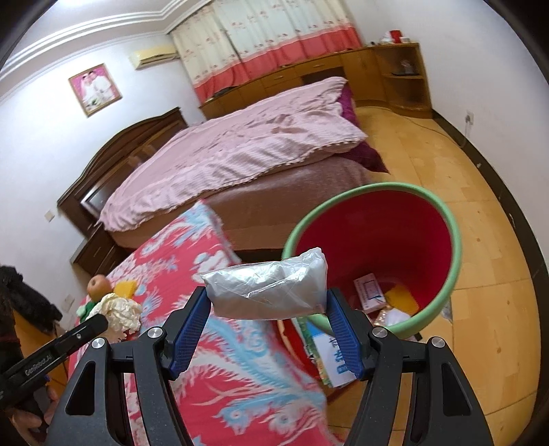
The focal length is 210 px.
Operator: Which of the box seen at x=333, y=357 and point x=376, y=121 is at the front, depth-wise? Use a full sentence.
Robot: Of the box seen at x=333, y=357 and point x=376, y=121, the shallower in depth is the box seen at x=333, y=357.
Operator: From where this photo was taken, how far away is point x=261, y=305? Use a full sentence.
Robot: Point x=261, y=305 sits 10.8 centimetres from the camera.
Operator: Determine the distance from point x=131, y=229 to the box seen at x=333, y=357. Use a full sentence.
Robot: Measured point to point, point x=131, y=229 and the box seen at x=333, y=357 are 134.7 centimetres apart.
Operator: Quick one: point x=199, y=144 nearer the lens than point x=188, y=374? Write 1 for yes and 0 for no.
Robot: 0
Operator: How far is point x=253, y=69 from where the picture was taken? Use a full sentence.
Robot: The depth of point x=253, y=69 is 241.8 centimetres.
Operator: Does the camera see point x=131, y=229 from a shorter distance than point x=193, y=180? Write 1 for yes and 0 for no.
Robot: 0
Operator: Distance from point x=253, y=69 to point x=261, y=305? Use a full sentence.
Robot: The direct distance between point x=261, y=305 and point x=253, y=69 works out to 338.5 centimetres.
